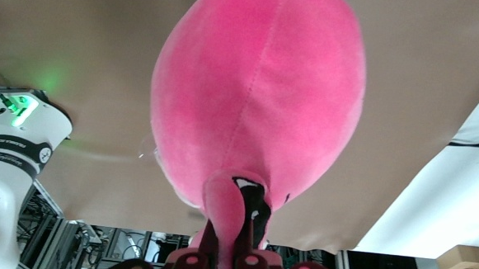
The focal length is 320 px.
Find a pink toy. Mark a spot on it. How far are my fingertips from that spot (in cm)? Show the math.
Where the fingertips would meet: at (229, 250), depth ≈ 16.4 cm
Pink toy: at (259, 76), depth ≈ 16.5 cm
Ahead = object depth - fingertip depth = 16.5 - 16.4 = 0.1 cm
Right of the fingertips ≈ 1.5 cm
Down from the fingertips ≈ -9.0 cm
Distance = sqrt(ahead^2 + right^2 + down^2) = sqrt(0.1^2 + 1.5^2 + (-9.0)^2) = 9.1 cm
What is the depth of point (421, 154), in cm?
82.6
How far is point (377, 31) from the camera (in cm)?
57.0
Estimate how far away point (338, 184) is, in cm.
96.0
